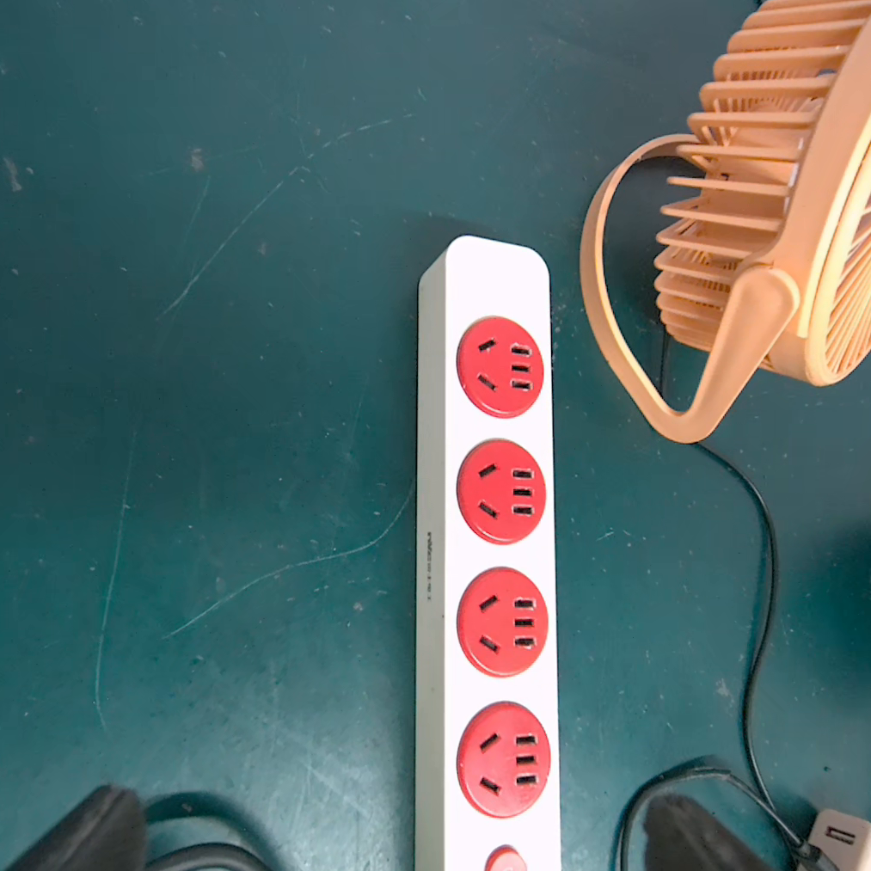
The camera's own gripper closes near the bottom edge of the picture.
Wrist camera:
how much further forward from fingertips to the power strip at pixel 486,590
(Unit: cm) Return JSON.
Answer:
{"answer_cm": 10.5}
how much further forward from fingertips to the orange desk fan at pixel 847,99
(Unit: cm) Return JSON.
Answer:
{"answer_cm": 13.7}
How far do I need to slide sideways to line up with the orange desk fan at pixel 847,99 in cm? Return JSON. Count left as positive.
Answer:
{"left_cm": -13.2}
Which side of the fingers is the power strip at pixel 486,590 on, and how far over in cm? Return JSON. Count left as positive.
Answer:
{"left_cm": -3.2}
in my own camera frame should I move up or down so I'm pointing straight at the orange desk fan at pixel 847,99
Return JSON.
Answer:
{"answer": "up"}
